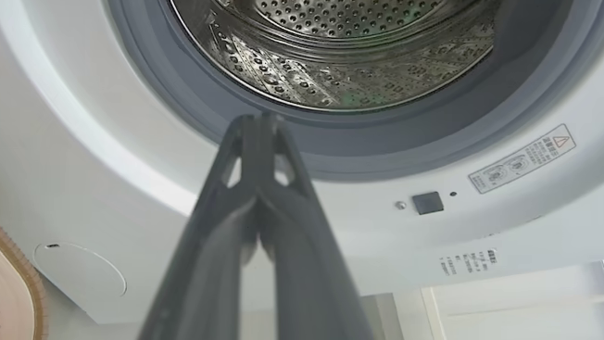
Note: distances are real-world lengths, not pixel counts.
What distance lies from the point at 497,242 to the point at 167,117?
307mm

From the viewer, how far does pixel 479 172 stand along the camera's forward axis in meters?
0.400

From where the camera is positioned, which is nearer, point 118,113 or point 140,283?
point 118,113

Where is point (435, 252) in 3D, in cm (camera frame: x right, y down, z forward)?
(12.0, 7.3, 44.3)

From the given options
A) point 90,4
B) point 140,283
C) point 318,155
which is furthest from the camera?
point 140,283

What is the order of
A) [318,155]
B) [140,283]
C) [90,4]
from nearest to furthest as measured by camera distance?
[90,4] < [318,155] < [140,283]

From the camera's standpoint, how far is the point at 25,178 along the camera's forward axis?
43.6cm

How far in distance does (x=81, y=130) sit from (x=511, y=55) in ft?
1.188

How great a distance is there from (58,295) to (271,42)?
480 mm

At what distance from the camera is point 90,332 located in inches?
25.22

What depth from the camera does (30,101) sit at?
36.8 centimetres

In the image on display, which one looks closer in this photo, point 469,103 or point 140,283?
point 469,103

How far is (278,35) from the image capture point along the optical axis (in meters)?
0.746

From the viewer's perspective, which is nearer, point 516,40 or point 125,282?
point 516,40

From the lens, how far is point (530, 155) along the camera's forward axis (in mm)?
382

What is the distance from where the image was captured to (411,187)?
421mm

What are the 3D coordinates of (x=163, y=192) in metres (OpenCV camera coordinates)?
(-0.132, 0.021, 0.435)

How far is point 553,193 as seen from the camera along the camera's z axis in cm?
39.2

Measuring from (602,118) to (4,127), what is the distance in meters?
0.492

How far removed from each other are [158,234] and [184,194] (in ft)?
0.194

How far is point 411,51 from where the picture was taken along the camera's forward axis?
0.722m

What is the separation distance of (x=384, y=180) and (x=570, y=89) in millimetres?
159

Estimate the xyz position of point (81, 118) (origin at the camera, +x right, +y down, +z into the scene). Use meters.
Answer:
(-0.195, -0.044, 0.389)
